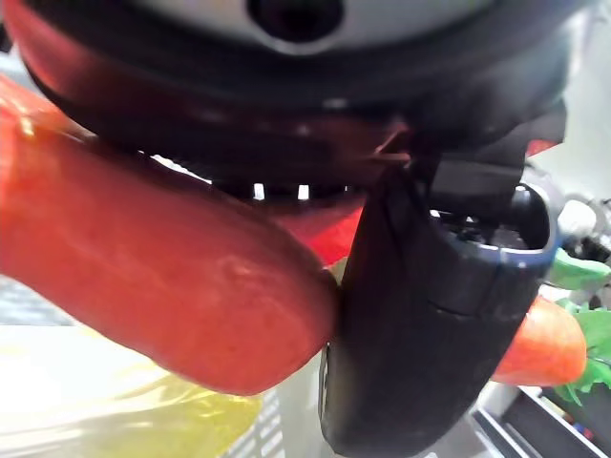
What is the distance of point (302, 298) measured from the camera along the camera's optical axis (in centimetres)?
6.7

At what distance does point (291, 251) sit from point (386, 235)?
0.025 meters

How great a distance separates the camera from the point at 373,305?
0.060m

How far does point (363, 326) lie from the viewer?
63mm

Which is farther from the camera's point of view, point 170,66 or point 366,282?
point 366,282

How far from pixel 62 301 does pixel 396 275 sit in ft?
0.242

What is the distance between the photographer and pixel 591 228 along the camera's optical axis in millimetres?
212

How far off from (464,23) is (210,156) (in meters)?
0.052

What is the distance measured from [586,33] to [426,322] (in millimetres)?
51

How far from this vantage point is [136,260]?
60 mm

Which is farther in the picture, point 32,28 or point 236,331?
point 236,331

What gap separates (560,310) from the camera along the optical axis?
0.118 metres

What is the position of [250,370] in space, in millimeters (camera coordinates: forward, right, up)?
(69, -16, -31)

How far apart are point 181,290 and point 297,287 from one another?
25 mm

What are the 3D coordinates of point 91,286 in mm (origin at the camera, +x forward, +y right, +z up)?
(62, -49, -9)

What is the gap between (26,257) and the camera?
0.059 m

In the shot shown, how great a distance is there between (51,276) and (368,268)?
0.224 feet

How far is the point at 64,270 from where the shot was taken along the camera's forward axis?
0.198ft

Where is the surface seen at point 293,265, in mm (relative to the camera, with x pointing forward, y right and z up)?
(68, -6, -5)

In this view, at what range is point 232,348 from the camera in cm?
6.6
